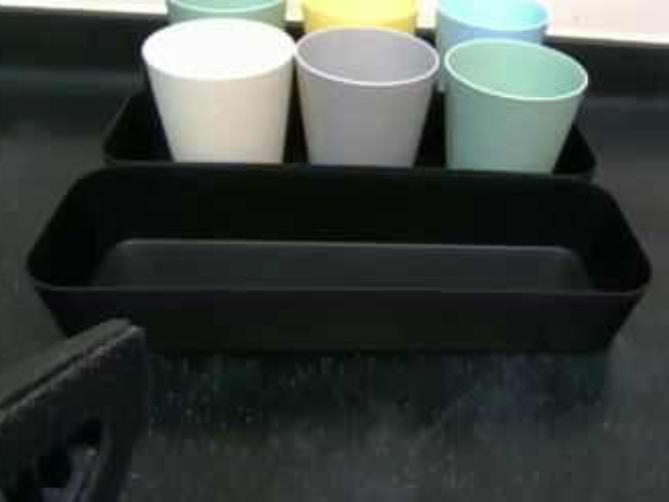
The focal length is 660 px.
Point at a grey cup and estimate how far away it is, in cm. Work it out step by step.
Position in the image: (352, 120)
Edges: (299, 96), (430, 96)
Size in pixels = 430 − 299 = 131 px
Actual size ≈ 6.6 cm
Distance from the camera = focal length × actual size ÷ size in pixels = 660 × 6.6 ÷ 131 = 33.3 cm
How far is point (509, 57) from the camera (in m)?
0.381
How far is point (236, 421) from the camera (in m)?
0.257
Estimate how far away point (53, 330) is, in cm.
28.6
